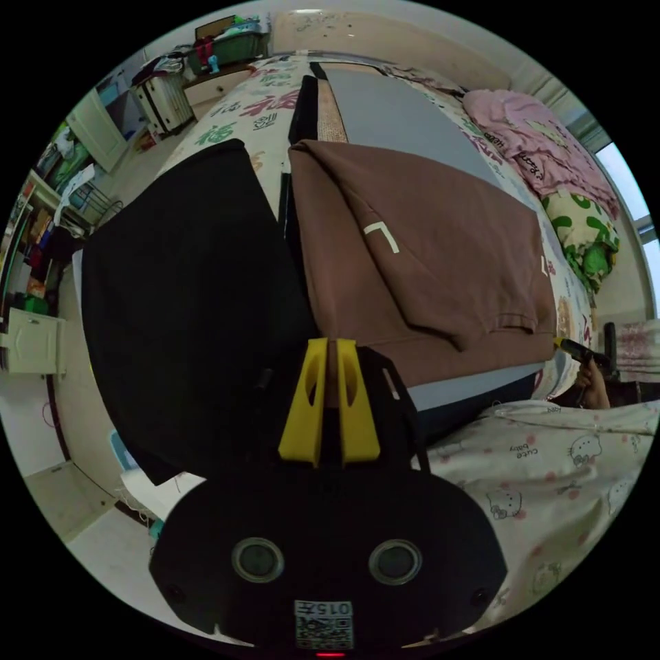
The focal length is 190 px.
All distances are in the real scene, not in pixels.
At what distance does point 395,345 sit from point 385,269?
133 mm

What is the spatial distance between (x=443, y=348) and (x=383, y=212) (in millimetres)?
292

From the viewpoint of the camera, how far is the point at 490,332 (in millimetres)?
345

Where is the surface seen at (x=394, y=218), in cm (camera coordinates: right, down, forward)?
(12.7, -23.7, 33.5)

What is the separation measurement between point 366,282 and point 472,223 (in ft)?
1.160

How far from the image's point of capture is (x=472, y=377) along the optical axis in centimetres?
33.7

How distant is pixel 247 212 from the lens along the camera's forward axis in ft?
0.785

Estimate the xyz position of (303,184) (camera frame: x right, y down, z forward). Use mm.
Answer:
(-57, -305, 316)

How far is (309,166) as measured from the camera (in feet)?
1.035

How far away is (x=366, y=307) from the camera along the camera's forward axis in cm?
32.0

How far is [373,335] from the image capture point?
1.036 feet

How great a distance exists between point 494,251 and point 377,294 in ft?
1.219

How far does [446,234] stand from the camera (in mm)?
345

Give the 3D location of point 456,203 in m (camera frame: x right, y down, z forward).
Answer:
(0.319, -0.340, 0.361)

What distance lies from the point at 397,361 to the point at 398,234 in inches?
9.49

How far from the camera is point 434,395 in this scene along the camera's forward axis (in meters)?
0.328

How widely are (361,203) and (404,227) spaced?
98 mm

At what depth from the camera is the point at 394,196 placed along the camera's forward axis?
342 mm
